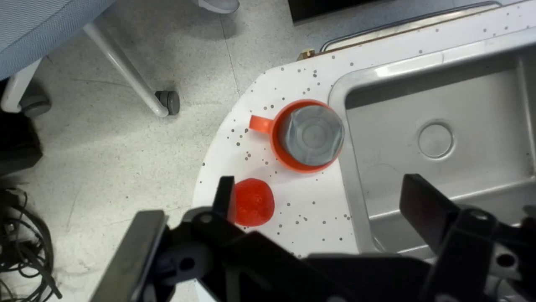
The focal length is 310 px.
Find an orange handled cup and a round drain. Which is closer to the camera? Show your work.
Orange handled cup: at (304, 130), depth ≈ 22.0 cm
Round drain: at (436, 135), depth ≈ 34.7 cm
Compare the depths: 22.0 < 34.7
Closer: orange handled cup
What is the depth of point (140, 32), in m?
0.82
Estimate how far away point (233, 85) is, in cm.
82.8
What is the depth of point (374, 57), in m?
0.27
